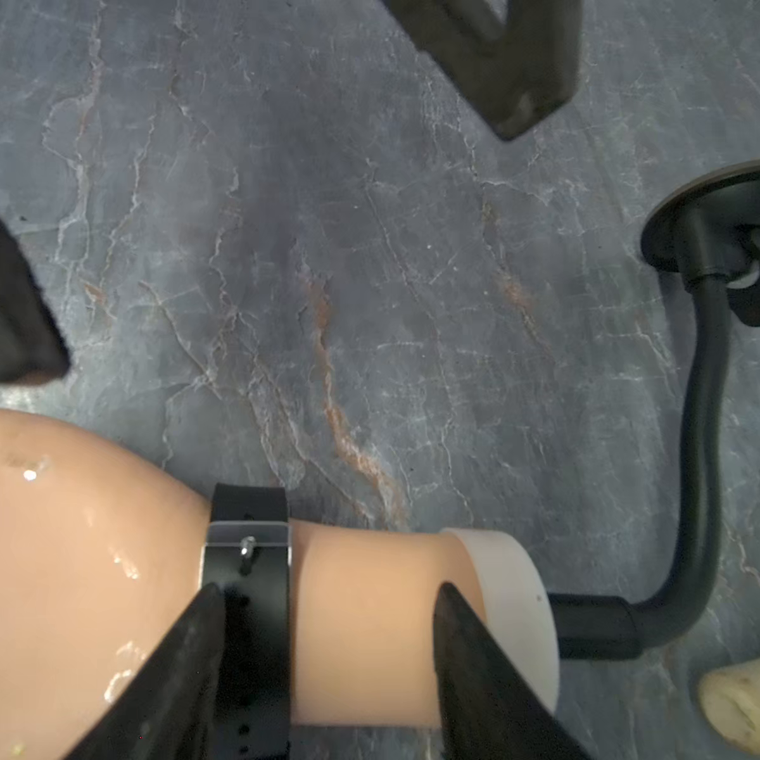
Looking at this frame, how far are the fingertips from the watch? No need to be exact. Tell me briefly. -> The gap between the jaw tips and the watch is about 0.02 metres.
